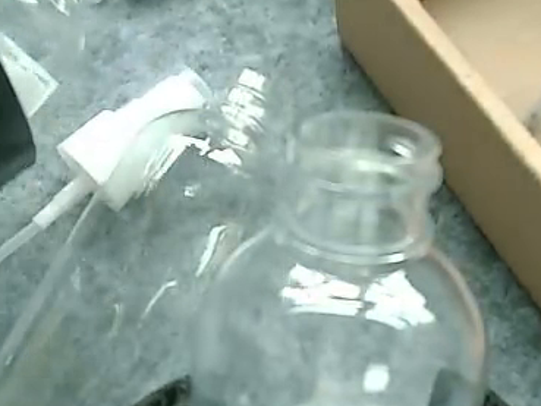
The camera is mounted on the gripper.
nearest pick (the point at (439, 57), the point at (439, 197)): point at (439, 57)
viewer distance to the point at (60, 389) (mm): 166
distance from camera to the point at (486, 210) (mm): 166
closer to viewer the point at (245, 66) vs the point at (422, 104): point at (422, 104)
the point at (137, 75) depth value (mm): 210
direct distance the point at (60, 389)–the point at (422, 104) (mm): 118
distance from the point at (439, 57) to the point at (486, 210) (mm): 40
